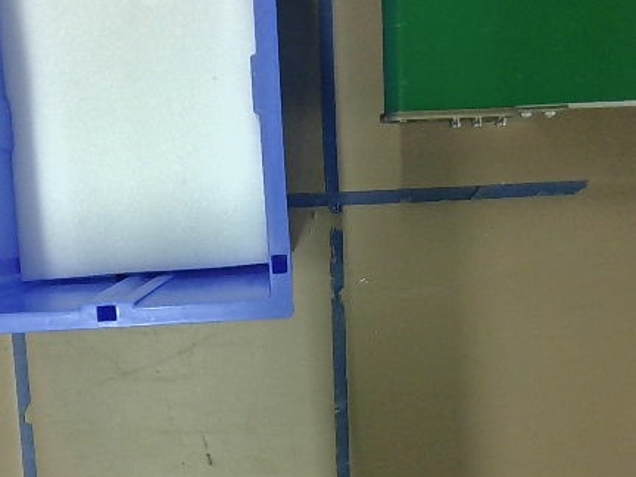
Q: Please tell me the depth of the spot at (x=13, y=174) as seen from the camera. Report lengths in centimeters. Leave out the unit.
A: 45.8
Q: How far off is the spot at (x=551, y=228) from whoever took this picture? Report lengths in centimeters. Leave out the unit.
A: 50.8
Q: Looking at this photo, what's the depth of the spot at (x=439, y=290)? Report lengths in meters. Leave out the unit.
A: 0.508
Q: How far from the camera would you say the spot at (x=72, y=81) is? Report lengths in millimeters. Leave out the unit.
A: 459
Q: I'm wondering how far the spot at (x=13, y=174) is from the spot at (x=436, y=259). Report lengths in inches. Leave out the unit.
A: 12.0
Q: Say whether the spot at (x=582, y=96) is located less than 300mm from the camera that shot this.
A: No
